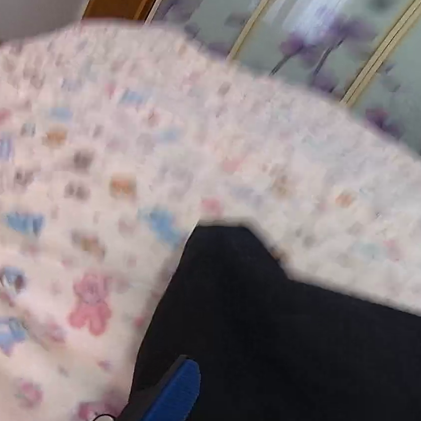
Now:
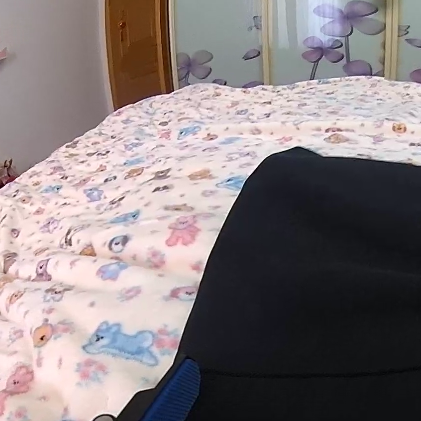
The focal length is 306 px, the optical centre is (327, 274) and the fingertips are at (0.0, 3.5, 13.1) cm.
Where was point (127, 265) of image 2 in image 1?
[22, 335]
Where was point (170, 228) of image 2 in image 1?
[76, 292]
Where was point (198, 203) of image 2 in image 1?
[112, 243]
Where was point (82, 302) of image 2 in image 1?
out of view
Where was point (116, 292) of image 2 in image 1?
[13, 381]
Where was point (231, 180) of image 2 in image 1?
[155, 218]
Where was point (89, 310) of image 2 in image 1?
out of view
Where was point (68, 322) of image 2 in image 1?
out of view
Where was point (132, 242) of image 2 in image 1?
[28, 292]
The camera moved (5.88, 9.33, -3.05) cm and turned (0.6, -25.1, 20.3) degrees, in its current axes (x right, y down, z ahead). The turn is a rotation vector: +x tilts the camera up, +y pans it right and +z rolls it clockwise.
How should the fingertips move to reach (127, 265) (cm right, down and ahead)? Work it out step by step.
In image 1: (22, 335)
Lens distortion: too large to triangulate
Depth ≈ 19.9 cm
Right of the camera ≈ -15.4 cm
Down from the camera ≈ -0.7 cm
From the fingertips = (right, down, depth) - fingertips = (-15.4, -0.7, 19.9) - (0.0, 3.5, 13.1) = (-15.4, -4.2, 6.8) cm
Between the fingers? no
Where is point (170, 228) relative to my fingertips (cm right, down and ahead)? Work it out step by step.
In image 1: (76, 292)
Lens distortion: too large to triangulate
Depth ≈ 22.6 cm
Right of the camera ≈ -12.9 cm
Down from the camera ≈ -3.8 cm
From the fingertips = (right, down, depth) - fingertips = (-12.9, -3.8, 22.6) - (0.0, 3.5, 13.1) = (-12.9, -7.3, 9.5) cm
Between the fingers? no
